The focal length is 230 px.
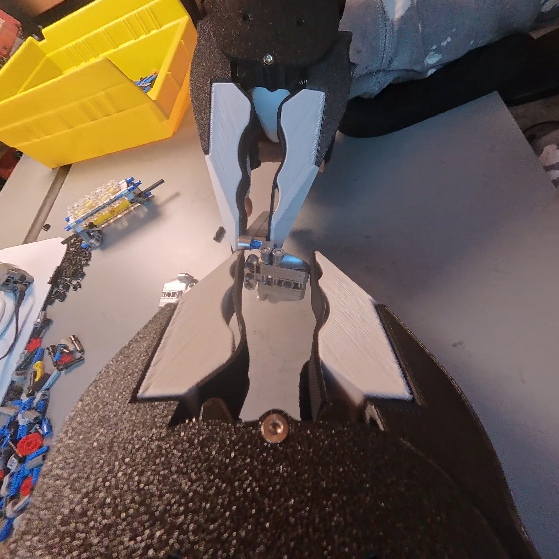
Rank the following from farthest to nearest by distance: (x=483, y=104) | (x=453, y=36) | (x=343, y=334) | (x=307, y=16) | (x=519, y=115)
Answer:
(x=519, y=115), (x=483, y=104), (x=453, y=36), (x=307, y=16), (x=343, y=334)

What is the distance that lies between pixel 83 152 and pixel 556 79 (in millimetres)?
623

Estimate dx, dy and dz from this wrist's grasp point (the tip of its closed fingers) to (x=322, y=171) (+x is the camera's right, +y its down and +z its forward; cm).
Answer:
(4.1, -8.8, 7.0)

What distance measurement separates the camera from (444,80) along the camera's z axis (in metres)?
0.214

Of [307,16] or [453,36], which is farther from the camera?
[453,36]

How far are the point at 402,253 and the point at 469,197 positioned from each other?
71 millimetres

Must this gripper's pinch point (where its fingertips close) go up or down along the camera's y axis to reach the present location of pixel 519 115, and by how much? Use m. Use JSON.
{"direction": "up", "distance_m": 0.159}

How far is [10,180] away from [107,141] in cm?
27.5

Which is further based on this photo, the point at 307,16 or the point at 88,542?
the point at 307,16

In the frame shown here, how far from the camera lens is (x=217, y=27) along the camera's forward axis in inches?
5.15

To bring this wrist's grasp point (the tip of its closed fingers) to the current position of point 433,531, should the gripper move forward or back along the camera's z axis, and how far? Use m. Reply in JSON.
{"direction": "back", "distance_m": 0.114}

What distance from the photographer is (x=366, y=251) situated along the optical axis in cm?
19.5

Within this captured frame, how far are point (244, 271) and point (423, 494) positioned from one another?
0.352 feet

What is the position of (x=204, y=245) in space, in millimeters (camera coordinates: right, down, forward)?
(-79, -36, 248)

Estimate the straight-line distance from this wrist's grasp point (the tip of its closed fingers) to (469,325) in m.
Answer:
0.133

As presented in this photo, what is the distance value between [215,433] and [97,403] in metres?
0.034

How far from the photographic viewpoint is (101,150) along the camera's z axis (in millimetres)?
372

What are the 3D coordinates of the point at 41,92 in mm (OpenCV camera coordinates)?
(-288, -227, 284)

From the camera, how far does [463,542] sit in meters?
0.038

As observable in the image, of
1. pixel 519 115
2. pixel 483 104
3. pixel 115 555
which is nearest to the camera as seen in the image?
pixel 115 555

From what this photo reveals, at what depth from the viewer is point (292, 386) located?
0.562 ft

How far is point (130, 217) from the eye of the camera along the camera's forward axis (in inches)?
11.94

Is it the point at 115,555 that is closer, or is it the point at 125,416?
the point at 115,555

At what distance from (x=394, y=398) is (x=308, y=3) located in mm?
194

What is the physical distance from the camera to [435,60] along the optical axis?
0.204m

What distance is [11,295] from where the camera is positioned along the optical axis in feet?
0.969

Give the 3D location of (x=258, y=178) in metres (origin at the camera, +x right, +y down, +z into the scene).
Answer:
(-0.023, -0.114, 0.264)
